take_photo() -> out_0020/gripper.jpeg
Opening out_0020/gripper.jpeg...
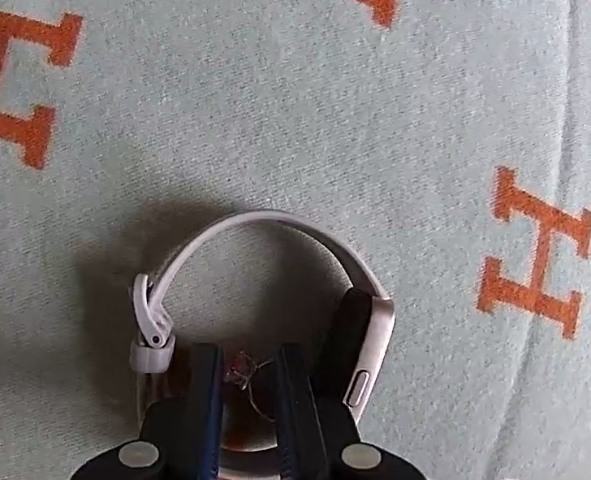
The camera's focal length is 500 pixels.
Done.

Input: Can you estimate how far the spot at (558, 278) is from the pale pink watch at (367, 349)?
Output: approx 3.2 inches
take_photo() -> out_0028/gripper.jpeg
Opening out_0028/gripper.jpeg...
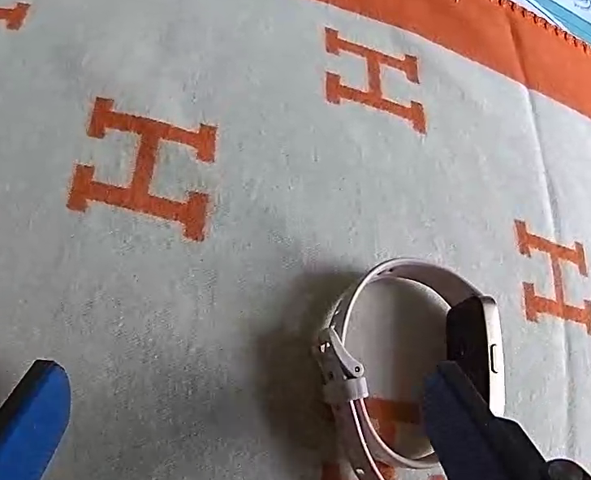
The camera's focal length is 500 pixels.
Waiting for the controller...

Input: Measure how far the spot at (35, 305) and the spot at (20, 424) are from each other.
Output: approx 2.4 inches
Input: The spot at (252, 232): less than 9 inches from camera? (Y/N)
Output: Y.
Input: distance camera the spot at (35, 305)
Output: 5.2 inches from the camera.
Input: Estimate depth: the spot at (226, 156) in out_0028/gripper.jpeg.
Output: The spot at (226, 156) in out_0028/gripper.jpeg sits about 6.7 inches away.
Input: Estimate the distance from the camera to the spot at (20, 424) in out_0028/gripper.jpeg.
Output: About 3.2 inches.
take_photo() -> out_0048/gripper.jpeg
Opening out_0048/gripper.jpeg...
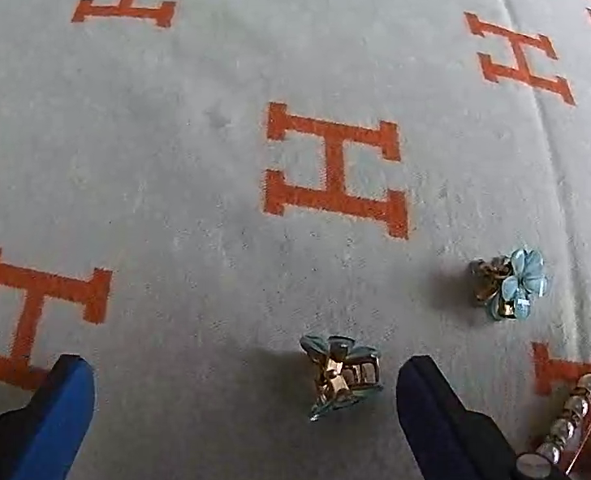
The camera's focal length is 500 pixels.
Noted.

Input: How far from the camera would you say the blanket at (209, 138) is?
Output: Around 6.4 inches.
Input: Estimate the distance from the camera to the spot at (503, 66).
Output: Somewhere near 7.5 inches.
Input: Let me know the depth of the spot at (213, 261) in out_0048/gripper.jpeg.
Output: That's 5.6 inches.
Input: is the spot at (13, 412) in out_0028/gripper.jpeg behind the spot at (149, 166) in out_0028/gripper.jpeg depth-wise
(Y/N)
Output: N.
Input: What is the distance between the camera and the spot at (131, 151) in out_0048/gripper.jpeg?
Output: About 6.2 inches.
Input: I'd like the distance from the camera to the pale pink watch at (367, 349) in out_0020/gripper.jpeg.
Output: Close to 4.5 inches.
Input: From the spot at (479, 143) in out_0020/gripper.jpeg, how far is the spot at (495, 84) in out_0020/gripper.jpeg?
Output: I'd say 0.8 inches.
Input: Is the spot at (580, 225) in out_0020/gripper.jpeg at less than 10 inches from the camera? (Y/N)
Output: Y.
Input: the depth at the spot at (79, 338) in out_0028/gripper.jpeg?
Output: Somewhere near 5.3 inches.
